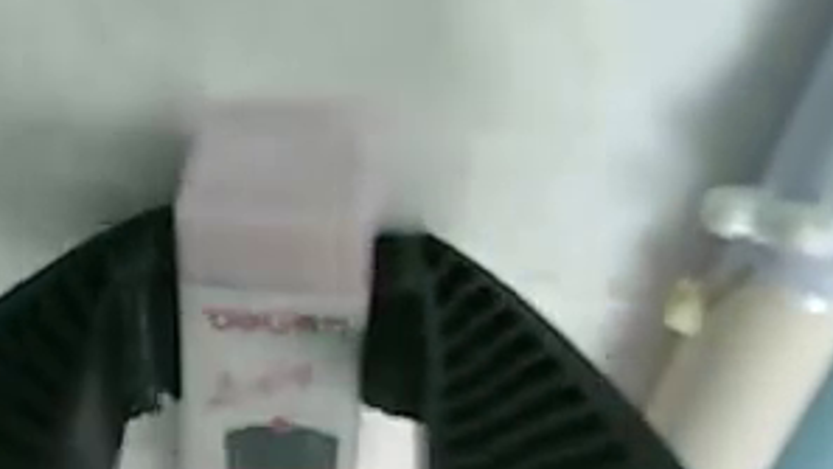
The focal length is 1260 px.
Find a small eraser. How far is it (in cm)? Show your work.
Location: (276, 200)
Opposite edges: (183, 393), (357, 393)
Span in pixels = 357 - 183 = 174 px
Actual span ≈ 1.9 cm
Depth = focal length * actual span / span in pixels = 1260 * 1.9 / 174 = 13.8 cm
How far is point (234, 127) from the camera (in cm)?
14.9
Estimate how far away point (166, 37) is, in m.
0.146
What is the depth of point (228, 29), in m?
0.145
